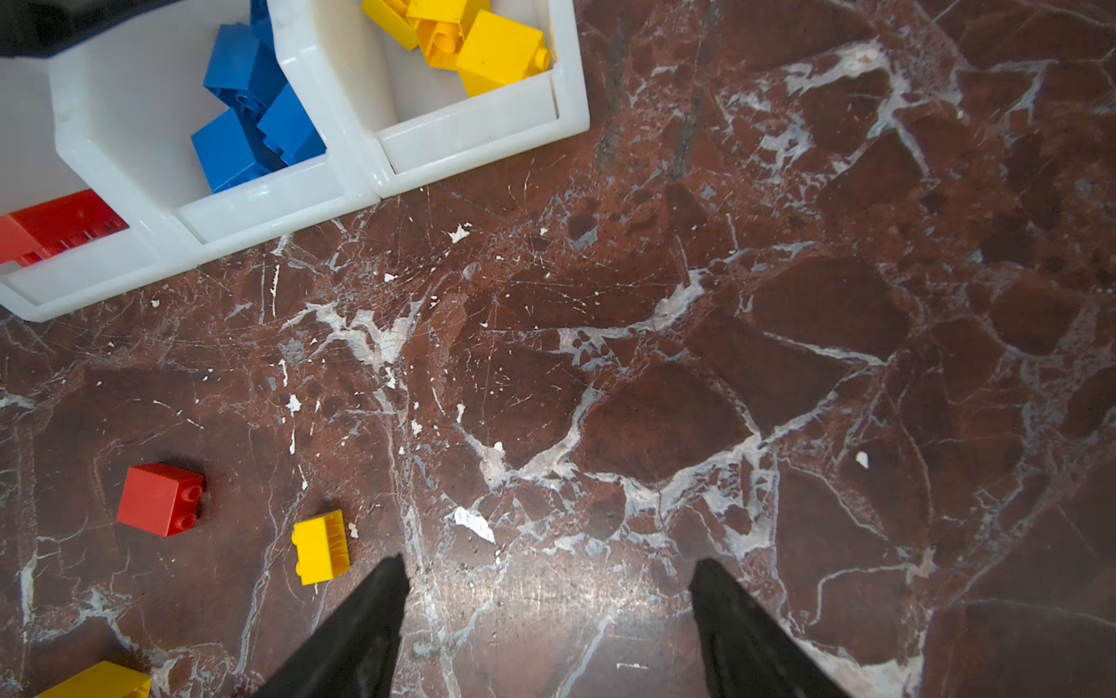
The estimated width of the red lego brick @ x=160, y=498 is 43 mm.
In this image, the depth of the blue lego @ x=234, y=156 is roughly 226 mm.
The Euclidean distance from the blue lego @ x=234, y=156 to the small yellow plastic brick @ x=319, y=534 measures 207 mm.
